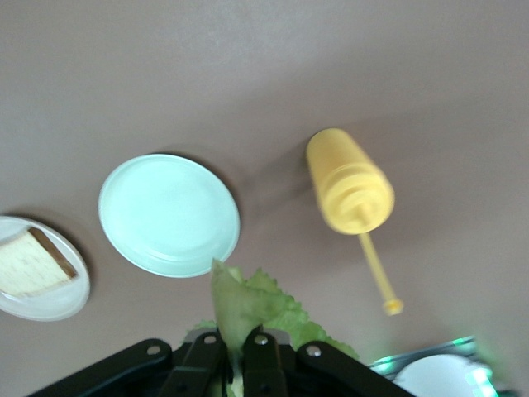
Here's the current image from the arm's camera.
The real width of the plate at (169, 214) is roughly 0.20 meters.
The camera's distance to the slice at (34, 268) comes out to 0.51 meters.
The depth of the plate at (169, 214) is 0.48 meters.
